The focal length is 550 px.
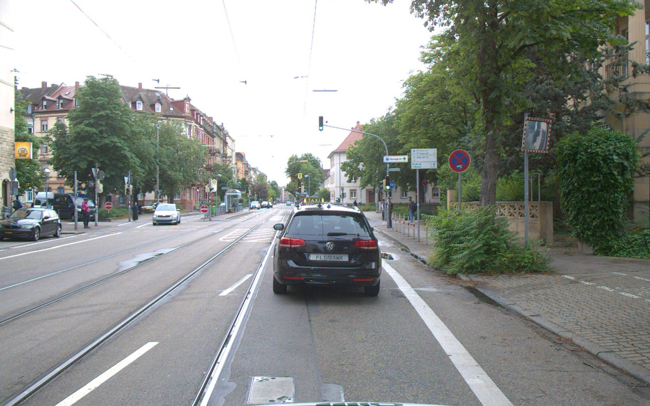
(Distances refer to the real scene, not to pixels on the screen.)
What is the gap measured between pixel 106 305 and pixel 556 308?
6.74m

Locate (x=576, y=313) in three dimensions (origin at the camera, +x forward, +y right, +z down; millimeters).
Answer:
(7834, 3525, 1549)

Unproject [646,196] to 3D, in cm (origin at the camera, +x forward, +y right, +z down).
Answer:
(1946, 1127, -10)

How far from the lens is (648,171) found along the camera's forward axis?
18.3 meters

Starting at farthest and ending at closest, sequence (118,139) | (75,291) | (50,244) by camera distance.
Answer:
(118,139), (50,244), (75,291)

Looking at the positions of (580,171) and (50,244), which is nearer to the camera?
(580,171)

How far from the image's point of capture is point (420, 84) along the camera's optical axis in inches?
1619

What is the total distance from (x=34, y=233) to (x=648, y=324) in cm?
2507

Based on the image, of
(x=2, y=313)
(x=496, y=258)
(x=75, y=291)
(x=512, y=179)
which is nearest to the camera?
(x=2, y=313)

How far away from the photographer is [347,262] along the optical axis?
8.06 meters

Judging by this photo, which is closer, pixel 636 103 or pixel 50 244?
pixel 636 103

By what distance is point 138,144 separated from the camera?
5930cm

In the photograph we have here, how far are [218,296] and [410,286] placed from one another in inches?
146

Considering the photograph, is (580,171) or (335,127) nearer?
(580,171)

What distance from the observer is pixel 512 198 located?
20773 millimetres

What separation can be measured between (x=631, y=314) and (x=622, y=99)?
13.1 meters

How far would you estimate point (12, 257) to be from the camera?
1714cm

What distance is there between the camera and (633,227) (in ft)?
56.9

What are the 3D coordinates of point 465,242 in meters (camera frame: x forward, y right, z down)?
(12.18, 3.00, 0.92)

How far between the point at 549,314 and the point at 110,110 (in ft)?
169

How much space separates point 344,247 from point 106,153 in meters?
49.8

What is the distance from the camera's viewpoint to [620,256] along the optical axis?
45.6 feet

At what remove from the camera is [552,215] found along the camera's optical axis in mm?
17782
